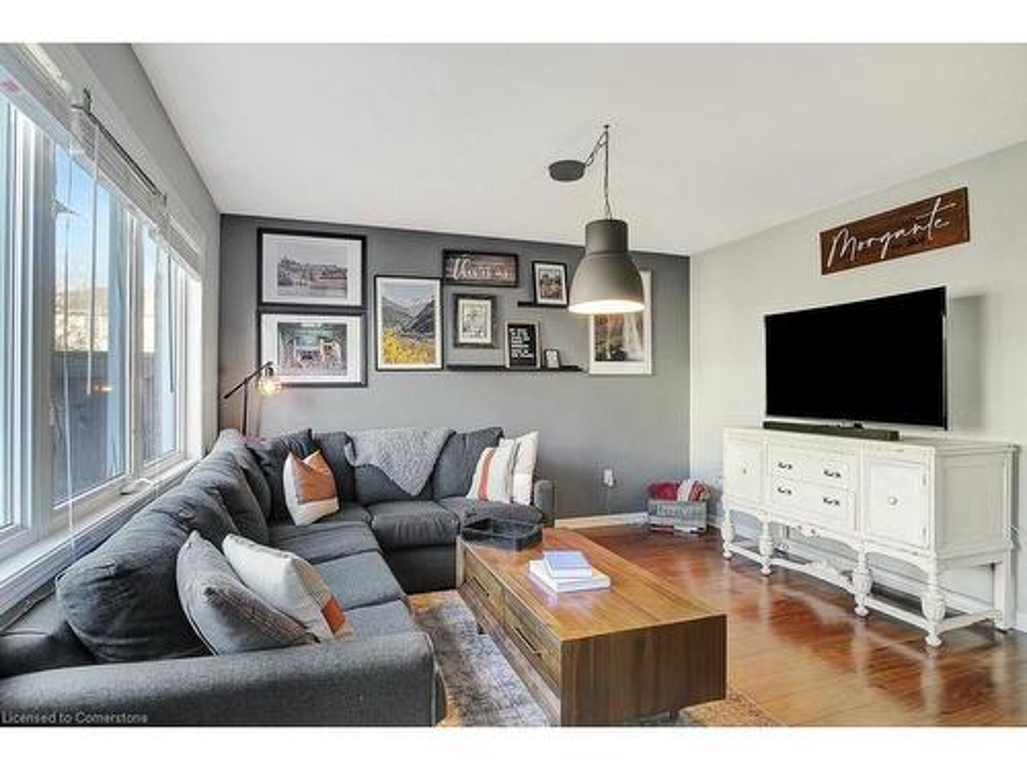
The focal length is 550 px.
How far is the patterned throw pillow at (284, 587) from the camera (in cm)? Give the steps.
Edge pixels: (223, 539), (347, 627)
Physical span ≈ 39.0 cm
Span in the image = sqrt((347 - 223)^2 + (627 - 539)^2) = 152 px
Distance from the camera = focal length * physical span / span in the image = 550 * 39.0 / 152 = 141.1 cm
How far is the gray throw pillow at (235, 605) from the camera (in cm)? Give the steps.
Edge pixels: (190, 534), (313, 643)
Physical span ≈ 36.1 cm
Span in the image = sqrt((313 - 190)^2 + (643 - 534)^2) = 164 px
Distance from the camera = focal length * physical span / span in the image = 550 * 36.1 / 164 = 121.1 cm
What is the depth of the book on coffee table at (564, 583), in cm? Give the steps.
Edge pixels: (529, 573), (610, 585)
Physical span ≈ 29.7 cm
Span in the image = sqrt((610 - 529)^2 + (585 - 573)^2) = 82 px
Distance from the camera = focal length * physical span / span in the image = 550 * 29.7 / 82 = 199.2 cm
